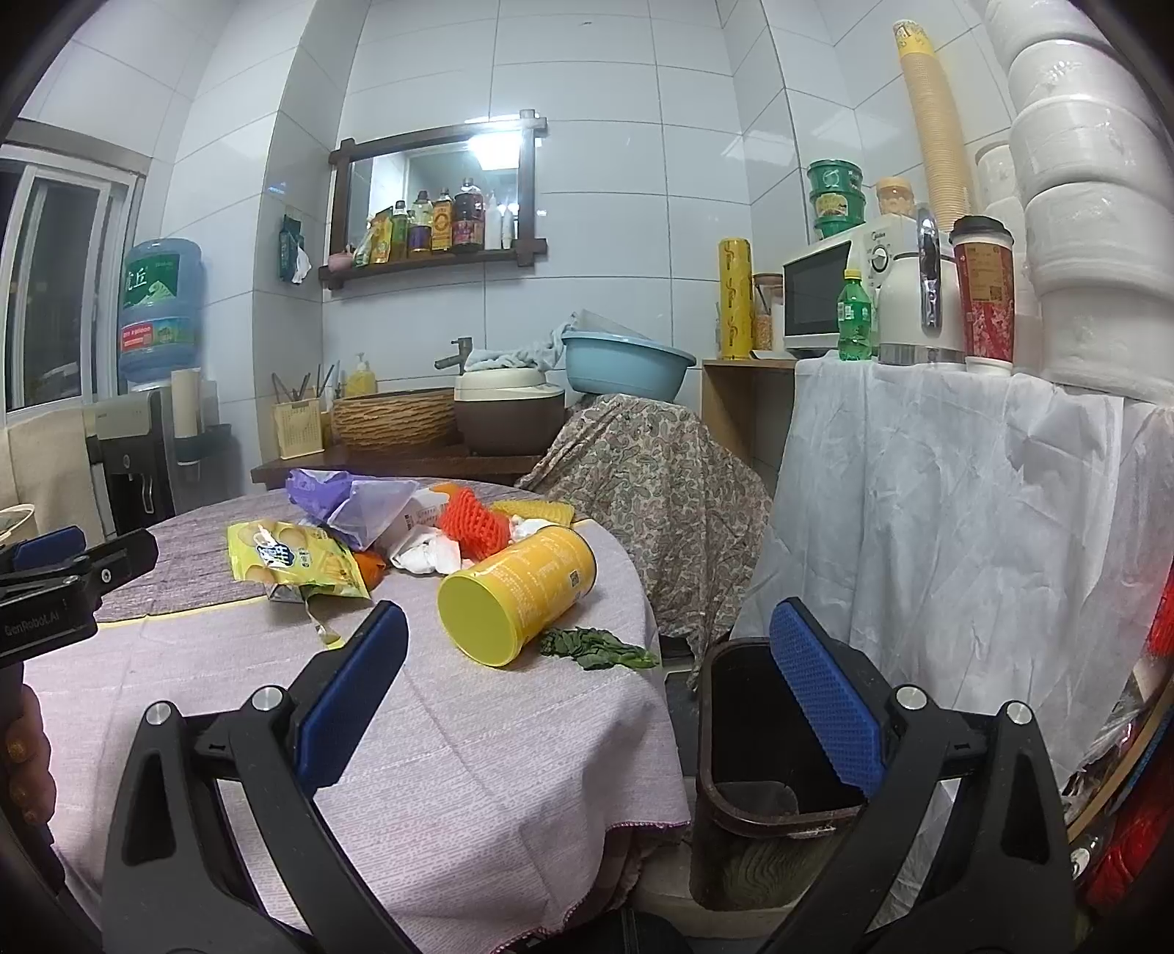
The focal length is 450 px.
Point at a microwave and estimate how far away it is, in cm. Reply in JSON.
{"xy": [822, 293], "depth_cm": 80.5}
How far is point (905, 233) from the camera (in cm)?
52.2
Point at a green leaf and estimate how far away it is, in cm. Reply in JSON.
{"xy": [598, 646], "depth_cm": 29.6}
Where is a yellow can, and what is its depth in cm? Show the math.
Pixel: (516, 590)
Edge pixels: (499, 552), (540, 633)
Size in pixels = sqrt((540 - 499)^2 + (633 - 552)^2) = 91 px
Actual size: about 6.2 cm
Depth = focal length * actual size / size in pixels = 450 * 6.2 / 91 = 30.7 cm
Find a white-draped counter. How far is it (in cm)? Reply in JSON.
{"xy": [976, 499], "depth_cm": 33.4}
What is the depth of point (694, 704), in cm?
105.1
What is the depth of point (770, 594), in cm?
77.1
